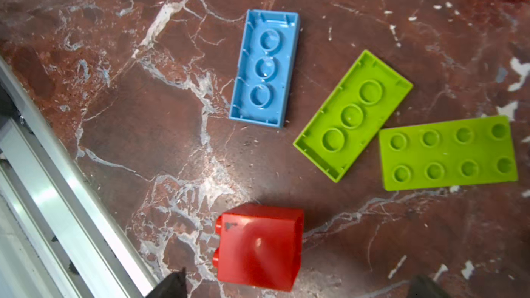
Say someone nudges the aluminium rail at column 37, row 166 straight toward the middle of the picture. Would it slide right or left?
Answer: right
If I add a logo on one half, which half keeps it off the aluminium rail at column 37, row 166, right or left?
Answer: right
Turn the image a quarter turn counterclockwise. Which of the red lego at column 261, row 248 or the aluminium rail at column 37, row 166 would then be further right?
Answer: the red lego
